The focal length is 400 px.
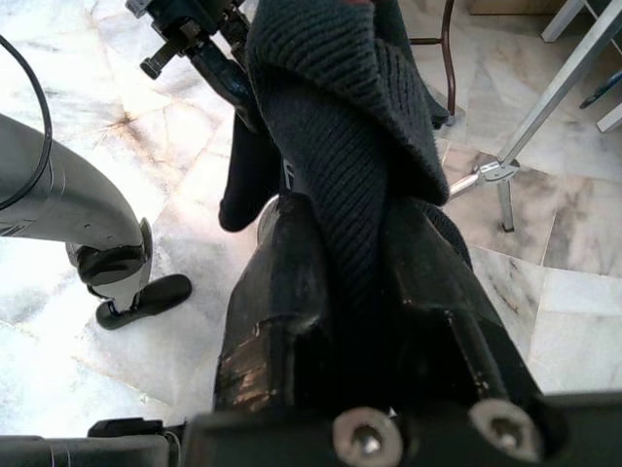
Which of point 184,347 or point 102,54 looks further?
point 102,54

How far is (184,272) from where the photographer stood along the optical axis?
879 mm

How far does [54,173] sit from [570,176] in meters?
1.298

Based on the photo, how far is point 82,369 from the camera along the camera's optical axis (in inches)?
30.36

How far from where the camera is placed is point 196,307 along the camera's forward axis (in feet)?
2.788

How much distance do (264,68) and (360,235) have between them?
0.036 metres

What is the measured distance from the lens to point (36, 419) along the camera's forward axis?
2.388ft

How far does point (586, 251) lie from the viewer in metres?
1.064

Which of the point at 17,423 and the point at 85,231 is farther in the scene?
the point at 17,423

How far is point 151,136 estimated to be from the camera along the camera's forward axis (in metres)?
1.014

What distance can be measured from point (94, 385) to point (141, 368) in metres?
0.089

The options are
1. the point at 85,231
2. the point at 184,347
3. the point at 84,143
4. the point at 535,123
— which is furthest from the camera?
the point at 84,143

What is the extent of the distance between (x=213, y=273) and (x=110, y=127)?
1.601 ft

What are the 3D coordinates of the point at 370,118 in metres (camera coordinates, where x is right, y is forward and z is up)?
(0.010, 0.067, 0.020)

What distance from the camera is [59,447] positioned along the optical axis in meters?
0.287

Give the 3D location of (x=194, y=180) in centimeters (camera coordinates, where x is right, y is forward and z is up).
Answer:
(-29.2, 97.8, 13.3)

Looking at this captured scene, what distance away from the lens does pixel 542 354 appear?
0.940 metres

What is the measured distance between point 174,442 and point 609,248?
1.183 meters

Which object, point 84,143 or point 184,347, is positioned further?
point 84,143

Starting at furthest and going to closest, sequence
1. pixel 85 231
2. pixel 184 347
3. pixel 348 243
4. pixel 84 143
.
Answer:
pixel 84 143 → pixel 184 347 → pixel 85 231 → pixel 348 243

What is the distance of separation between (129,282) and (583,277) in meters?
1.090

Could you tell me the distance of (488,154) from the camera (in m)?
1.143

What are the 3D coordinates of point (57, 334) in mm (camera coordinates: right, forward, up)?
(-513, 792, -204)
